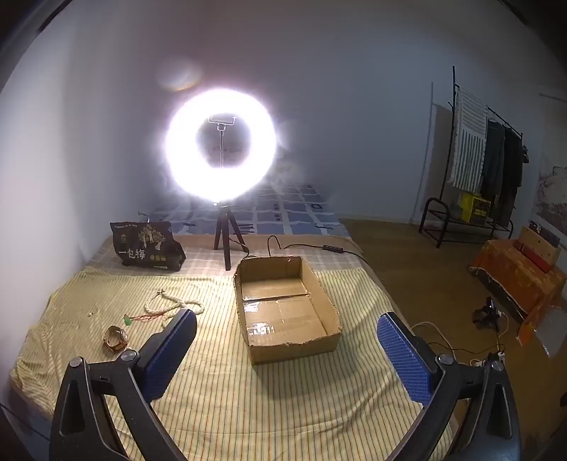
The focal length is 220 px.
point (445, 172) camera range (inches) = 56
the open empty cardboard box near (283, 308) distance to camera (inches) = 18
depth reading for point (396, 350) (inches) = 3
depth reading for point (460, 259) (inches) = 55
